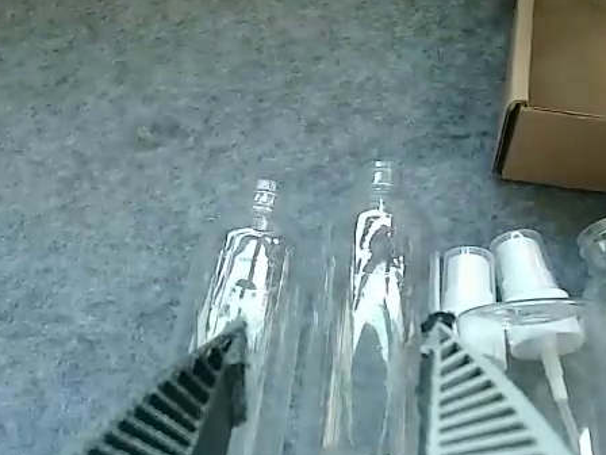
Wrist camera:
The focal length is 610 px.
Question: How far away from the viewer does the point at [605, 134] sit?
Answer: approximately 21.7 centimeters

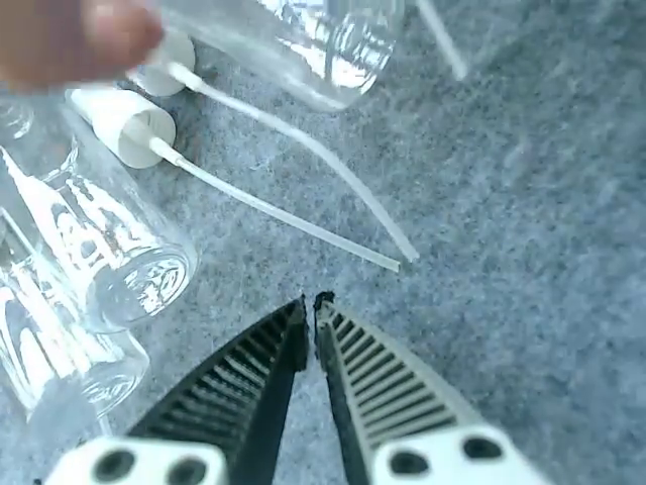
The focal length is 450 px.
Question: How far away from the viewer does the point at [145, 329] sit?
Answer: approximately 17.2 centimeters

